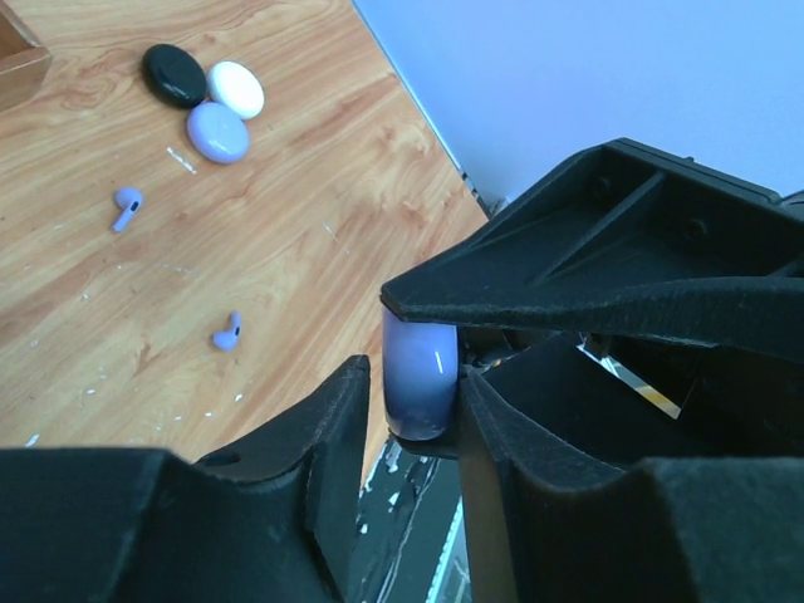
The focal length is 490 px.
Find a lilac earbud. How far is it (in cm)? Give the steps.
Location: (224, 339)
Edges: (218, 347), (240, 321)
Size in the image = √((240 − 218)² + (347 − 321)²) = 34 px
Actual size ≈ 2.5 cm
Distance from the camera = focal length × actual size / size in the image = 490 × 2.5 / 34 = 36.0 cm
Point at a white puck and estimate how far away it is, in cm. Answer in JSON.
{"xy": [235, 88], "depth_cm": 41.0}
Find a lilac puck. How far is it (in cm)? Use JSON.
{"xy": [219, 135], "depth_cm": 38.4}
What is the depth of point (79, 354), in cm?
28.9
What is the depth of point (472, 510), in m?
0.091
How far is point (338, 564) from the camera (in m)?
0.093
